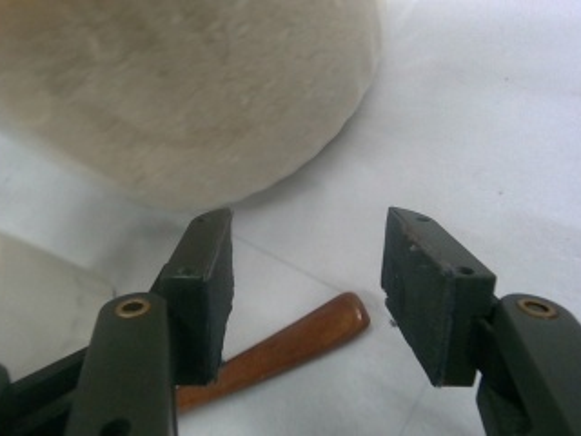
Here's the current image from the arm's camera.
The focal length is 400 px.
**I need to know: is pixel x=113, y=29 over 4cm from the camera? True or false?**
true

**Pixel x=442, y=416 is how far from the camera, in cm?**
12.7cm

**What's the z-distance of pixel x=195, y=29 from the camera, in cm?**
9.8cm

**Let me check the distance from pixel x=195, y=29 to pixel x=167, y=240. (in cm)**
12.4cm

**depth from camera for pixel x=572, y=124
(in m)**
0.152m

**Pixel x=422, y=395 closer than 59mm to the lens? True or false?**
false

